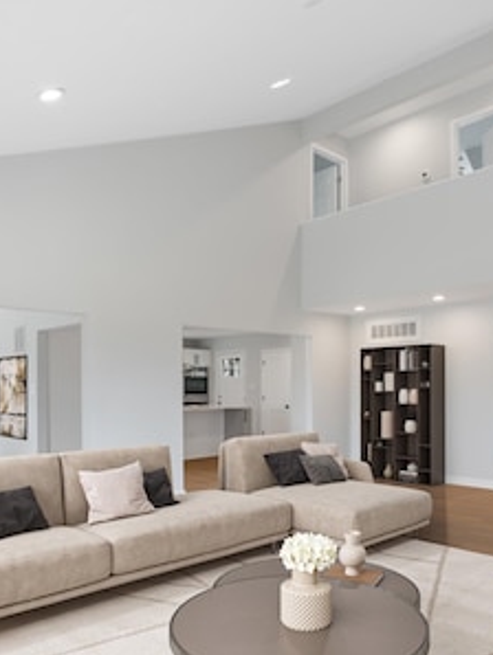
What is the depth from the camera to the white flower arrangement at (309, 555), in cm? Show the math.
Edge pixels: (278, 552), (339, 552)
Actual size across the view ≈ 23.6 cm
Size in the image = 339 - 278 = 61 px
Focal length ≈ 600 px
Distance = focal length * actual size / size in the image = 600 * 23.6 / 61 = 232.1 cm
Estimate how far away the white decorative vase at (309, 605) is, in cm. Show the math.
Edge pixels: (304, 571), (304, 632)
Actual size across the view ≈ 23.8 cm
Size in the image = 632 - 571 = 61 px
Distance = focal length * actual size / size in the image = 600 * 23.8 / 61 = 234.1 cm
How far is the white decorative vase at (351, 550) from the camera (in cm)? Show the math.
Edge pixels: (352, 529), (352, 577)
Actual size across the view ≈ 24.3 cm
Size in the image = 577 - 529 = 48 px
Distance = focal length * actual size / size in the image = 600 * 24.3 / 48 = 303.8 cm
